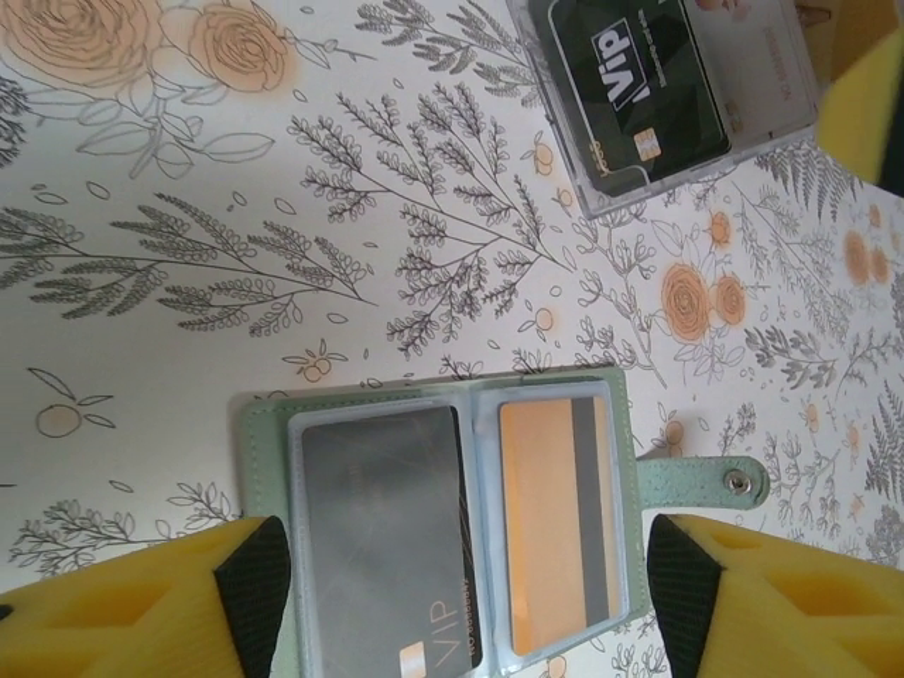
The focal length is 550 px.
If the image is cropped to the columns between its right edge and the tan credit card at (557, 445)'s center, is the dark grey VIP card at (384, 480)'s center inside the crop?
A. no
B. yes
A. no
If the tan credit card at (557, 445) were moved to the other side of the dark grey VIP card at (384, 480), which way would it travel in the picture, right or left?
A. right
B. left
B. left
